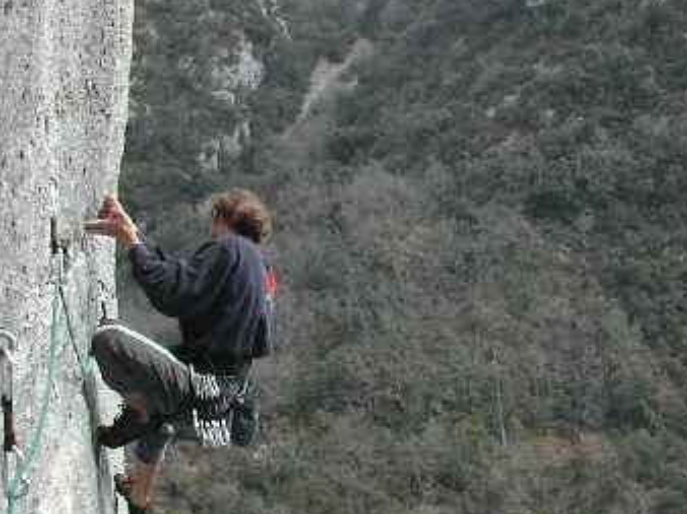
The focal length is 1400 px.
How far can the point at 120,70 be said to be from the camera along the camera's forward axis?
5448mm

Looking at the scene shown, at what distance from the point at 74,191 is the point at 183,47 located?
1568 inches

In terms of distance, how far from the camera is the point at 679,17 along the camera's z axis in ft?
123

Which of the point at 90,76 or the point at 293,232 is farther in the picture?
the point at 293,232

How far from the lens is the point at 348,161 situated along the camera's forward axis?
3921cm

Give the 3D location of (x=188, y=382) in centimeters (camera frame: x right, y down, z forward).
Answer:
(-53, 43, 489)

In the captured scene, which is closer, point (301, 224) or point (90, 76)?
point (90, 76)

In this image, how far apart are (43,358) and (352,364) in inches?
908

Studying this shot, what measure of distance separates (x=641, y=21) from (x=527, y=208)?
8.05 m

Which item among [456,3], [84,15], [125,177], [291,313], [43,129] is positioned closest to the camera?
[43,129]

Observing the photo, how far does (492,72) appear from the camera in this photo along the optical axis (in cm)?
3932

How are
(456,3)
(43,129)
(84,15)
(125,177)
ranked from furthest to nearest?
1. (456,3)
2. (125,177)
3. (84,15)
4. (43,129)

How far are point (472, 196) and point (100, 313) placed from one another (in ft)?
94.9

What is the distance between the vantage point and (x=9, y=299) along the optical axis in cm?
353

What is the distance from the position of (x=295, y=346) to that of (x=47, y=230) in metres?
24.6

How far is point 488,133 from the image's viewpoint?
36.7 m

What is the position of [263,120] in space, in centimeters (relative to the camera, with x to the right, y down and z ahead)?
(-247, -420, 4326)

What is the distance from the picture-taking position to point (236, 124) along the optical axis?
4182 cm

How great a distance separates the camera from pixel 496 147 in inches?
1405

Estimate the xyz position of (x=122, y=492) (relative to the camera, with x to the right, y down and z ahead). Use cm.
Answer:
(-87, 93, 564)

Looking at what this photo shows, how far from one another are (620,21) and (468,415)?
16.4 metres

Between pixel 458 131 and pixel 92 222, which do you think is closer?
pixel 92 222

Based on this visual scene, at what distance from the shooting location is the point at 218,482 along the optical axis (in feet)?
77.3
